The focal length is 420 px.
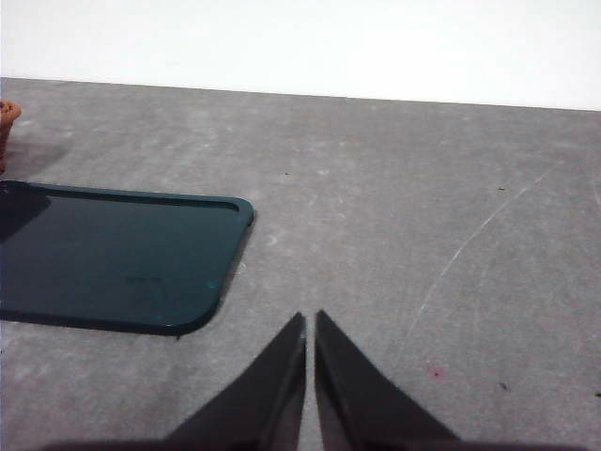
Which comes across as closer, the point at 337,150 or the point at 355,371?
the point at 355,371

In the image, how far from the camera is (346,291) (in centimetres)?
30.7

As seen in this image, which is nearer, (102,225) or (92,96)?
(102,225)

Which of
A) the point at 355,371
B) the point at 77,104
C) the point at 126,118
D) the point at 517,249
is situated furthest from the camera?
the point at 77,104

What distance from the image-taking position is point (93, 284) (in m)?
0.30

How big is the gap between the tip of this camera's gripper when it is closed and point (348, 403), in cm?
4.8

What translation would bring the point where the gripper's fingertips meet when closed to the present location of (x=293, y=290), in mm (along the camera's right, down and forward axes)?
(-11, 19, 183)

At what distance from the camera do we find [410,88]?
675 mm

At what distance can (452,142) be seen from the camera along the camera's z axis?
0.55 meters

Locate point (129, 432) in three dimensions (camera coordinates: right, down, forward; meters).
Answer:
(-0.091, 0.106, 0.216)

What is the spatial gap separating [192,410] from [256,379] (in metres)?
0.17

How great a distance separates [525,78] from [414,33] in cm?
18.4

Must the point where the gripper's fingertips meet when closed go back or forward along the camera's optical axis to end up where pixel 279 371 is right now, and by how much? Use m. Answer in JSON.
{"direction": "back", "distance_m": 0.036}

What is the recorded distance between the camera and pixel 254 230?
37.1cm

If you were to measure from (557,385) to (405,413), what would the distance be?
221 millimetres

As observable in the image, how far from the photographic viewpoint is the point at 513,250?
0.35 meters

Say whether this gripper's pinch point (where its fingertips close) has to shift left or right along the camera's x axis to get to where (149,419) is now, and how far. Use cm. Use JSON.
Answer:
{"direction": "left", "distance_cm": 8.3}

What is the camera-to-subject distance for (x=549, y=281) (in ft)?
1.05

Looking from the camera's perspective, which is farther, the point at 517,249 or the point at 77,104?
the point at 77,104

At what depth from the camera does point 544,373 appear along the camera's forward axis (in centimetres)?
25.1

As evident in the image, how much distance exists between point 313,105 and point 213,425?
629 millimetres

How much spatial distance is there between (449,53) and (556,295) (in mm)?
455

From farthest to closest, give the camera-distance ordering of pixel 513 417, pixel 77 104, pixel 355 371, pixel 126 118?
pixel 77 104, pixel 126 118, pixel 513 417, pixel 355 371

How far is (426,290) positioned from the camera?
310mm

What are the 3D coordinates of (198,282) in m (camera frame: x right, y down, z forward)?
(-0.079, 0.042, 0.305)

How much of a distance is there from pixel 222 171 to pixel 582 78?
1.835 feet

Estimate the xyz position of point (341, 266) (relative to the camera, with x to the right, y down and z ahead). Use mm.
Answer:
(26, 33, 332)
